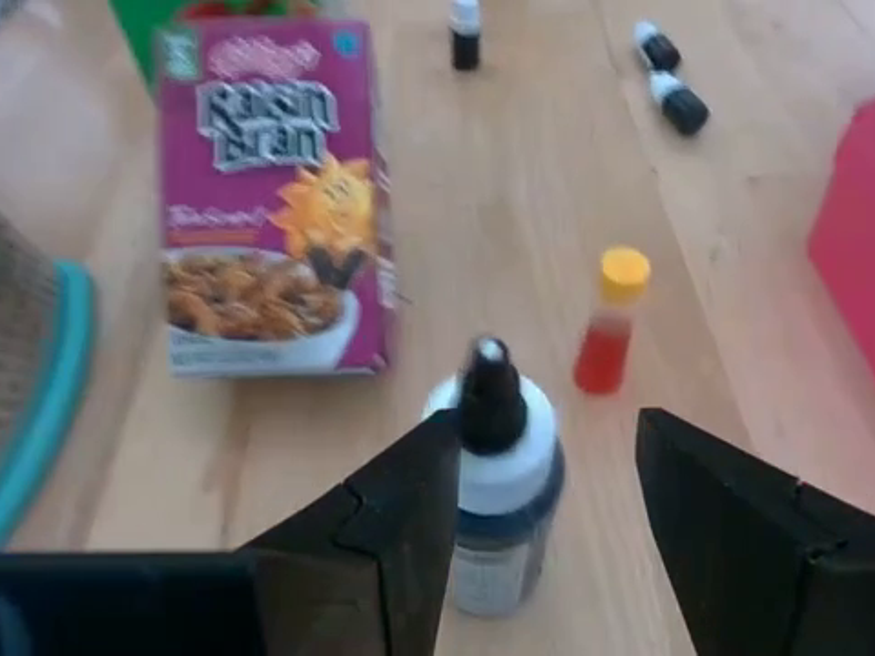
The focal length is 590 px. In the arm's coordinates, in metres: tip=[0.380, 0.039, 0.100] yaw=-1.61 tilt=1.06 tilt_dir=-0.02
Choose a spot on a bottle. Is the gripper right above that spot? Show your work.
Bottle: at (491, 463)
Going straight down, the gripper lands at: (544, 454)
Gap right in the image ≈ -0.011 m
Gap up in the image ≈ -0.003 m
Image right, in the arm's axes = (cos(yaw), sin(yaw)) = (cos(-1.61), sin(-1.61)) = (-0.039, -0.999)
Image up, in the arm's axes = (-sin(yaw), cos(yaw)) = (0.999, -0.039)
Move = gap right × image right + gap up × image up = -0.011 × (-0.039, -0.999) + (-0.003) × (0.999, -0.039) = (-0.003, 0.011) m
Goal = tip + move = (0.380, 0.039) + (-0.003, 0.011) = (0.377, 0.050) m
Distance to move = √((-0.003)² + 0.011²) = 0.011 m
Lined up (within 0.02 m)? 0.011 < 0.02, so yes
